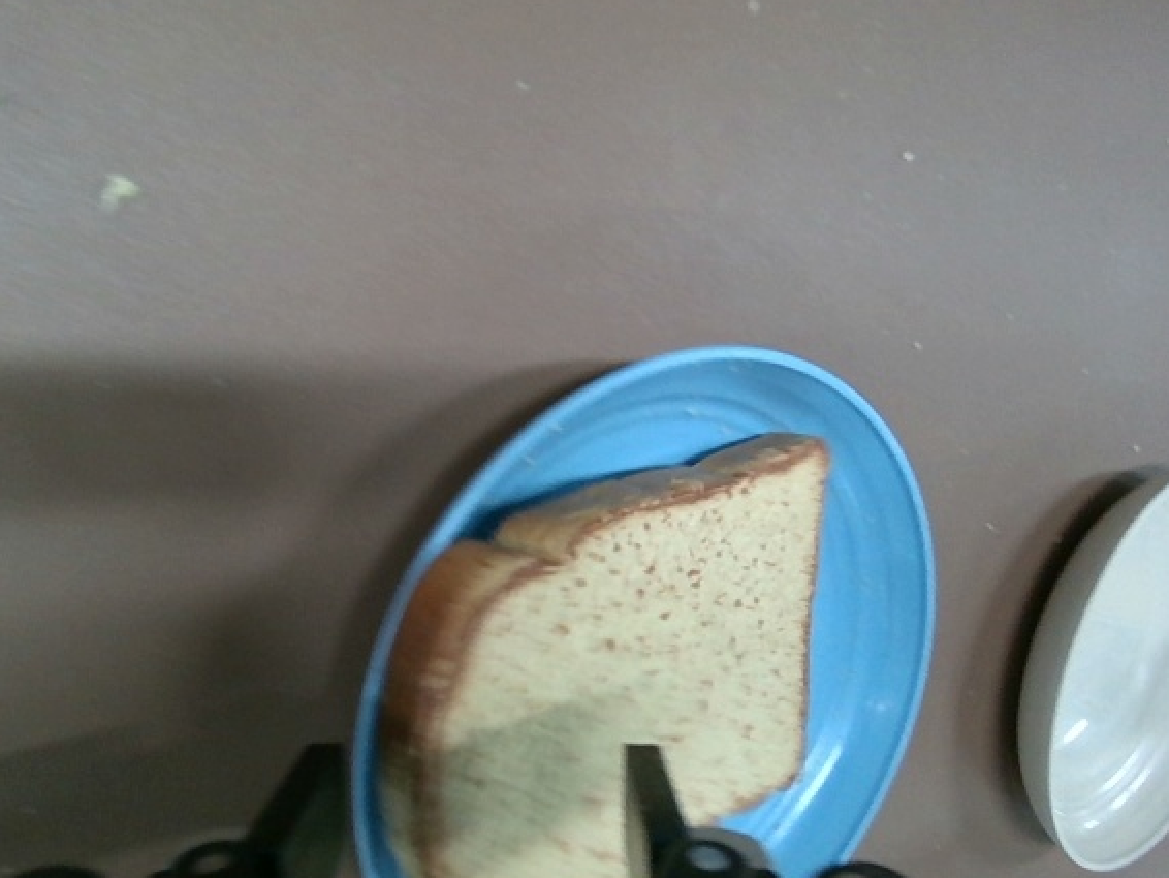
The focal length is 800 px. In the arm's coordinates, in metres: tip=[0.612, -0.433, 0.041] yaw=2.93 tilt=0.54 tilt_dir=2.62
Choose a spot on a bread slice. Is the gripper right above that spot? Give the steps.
Bread slice: pixel (635, 610)
Going straight down, the gripper lands at: (452, 746)
Error right in the image ≈ 0.050 m
Error up in the image ≈ 0.022 m
Image right, in the arm's axes = (cos(yaw), sin(yaw)) = (cos(2.93), sin(2.93)) = (-0.978, 0.210)
Image up, in the arm's axes = (-sin(yaw), cos(yaw)) = (-0.210, -0.978)
Move = error right × image right + error up × image up = 0.050 × (-0.978, 0.210) + 0.022 × (-0.210, -0.978) = (-0.054, -0.011) m
Target = tip + move = (0.612, -0.433) + (-0.054, -0.011) = (0.558, -0.444) m
Length of the move = √((-0.054)² + (-0.011)²) = 0.055 m
Lined up (within 0.02 m)? 0.055 ≥ 0.02, so no
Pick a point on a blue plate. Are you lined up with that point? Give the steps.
Blue plate: pixel (661, 410)
Going straight down, the gripper lands at: (452, 746)
Error right in the image ≈ 0.074 m
Error up in the image ≈ 0.066 m
Image right, in the arm's axes = (cos(yaw), sin(yaw)) = (cos(2.93), sin(2.93)) = (-0.978, 0.210)
Image up, in the arm's axes = (-sin(yaw), cos(yaw)) = (-0.210, -0.978)
Move = error right × image right + error up × image up = 0.074 × (-0.978, 0.210) + 0.066 × (-0.210, -0.978) = (-0.086, -0.049) m
Target = tip + move = (0.612, -0.433) + (-0.086, -0.049) = (0.526, -0.482) m
Length of the move = √((-0.086)² + (-0.049)²) = 0.099 m
Lined up (within 0.02 m)? 0.099 ≥ 0.02, so no
